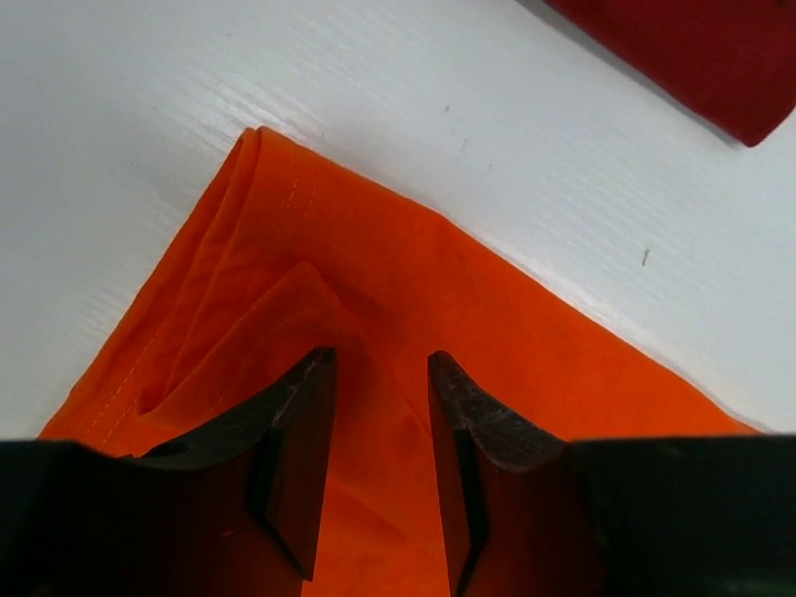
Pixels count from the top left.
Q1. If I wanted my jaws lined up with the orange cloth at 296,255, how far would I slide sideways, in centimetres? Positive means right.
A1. -2.8

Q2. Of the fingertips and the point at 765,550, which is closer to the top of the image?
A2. the fingertips

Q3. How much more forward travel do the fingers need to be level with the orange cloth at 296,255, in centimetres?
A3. 3.0

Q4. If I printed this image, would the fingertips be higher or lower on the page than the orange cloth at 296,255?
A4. lower

